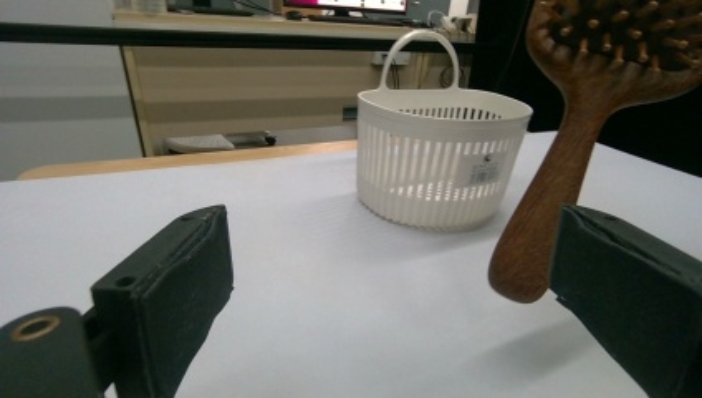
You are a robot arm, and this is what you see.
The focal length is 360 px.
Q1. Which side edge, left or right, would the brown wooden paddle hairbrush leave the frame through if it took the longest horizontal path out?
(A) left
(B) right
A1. (A) left

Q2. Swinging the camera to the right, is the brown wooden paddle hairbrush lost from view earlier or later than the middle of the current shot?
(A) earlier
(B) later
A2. (B) later

